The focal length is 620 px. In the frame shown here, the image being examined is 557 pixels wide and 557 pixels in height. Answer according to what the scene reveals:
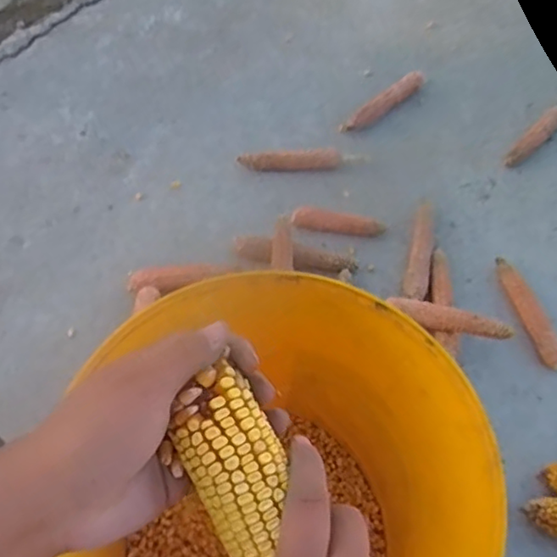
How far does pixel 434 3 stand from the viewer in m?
1.227

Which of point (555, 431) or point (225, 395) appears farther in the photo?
point (555, 431)

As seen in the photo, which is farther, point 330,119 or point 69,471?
point 330,119

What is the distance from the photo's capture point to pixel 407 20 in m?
1.182

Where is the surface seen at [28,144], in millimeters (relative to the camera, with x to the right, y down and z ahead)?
(-379, -203, 947)

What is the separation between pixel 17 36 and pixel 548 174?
909 millimetres

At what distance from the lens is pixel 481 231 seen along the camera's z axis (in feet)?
3.090

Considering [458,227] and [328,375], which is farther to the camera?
[458,227]

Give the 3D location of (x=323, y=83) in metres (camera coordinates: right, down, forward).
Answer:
(0.078, -0.338, 1.076)

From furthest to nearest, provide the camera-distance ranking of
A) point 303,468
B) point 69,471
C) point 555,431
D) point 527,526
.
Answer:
1. point 555,431
2. point 527,526
3. point 303,468
4. point 69,471

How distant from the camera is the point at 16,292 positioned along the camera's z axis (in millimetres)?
812

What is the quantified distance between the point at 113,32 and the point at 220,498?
99.0cm

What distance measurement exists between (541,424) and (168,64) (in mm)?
804

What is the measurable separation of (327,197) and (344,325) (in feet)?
1.526

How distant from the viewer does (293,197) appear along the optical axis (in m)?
0.932

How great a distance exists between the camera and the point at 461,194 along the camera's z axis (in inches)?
38.25

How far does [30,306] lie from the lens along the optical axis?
80.3 centimetres

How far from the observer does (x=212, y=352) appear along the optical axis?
29.9cm

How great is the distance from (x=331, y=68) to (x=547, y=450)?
71.3 centimetres

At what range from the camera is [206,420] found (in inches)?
11.47

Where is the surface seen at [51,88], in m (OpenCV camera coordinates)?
(-0.363, -0.304, 0.999)

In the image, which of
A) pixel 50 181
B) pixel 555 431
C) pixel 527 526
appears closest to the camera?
pixel 527 526

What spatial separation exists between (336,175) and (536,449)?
1.570 feet
